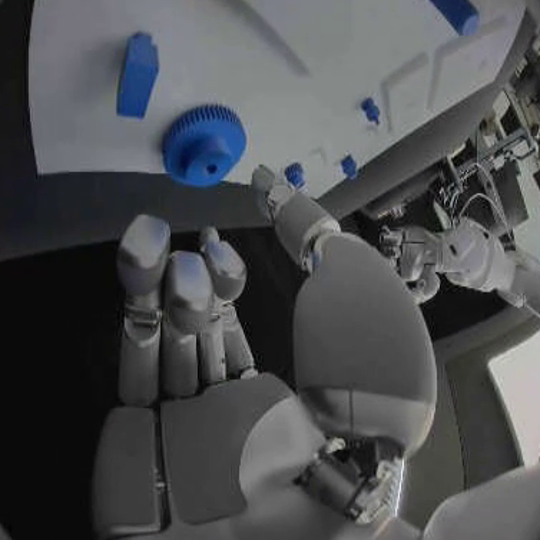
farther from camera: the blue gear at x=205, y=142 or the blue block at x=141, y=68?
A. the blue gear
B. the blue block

A.

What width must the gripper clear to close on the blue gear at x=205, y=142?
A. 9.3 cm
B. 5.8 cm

B.

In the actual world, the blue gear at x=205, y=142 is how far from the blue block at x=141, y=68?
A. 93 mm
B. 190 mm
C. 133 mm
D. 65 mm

D.

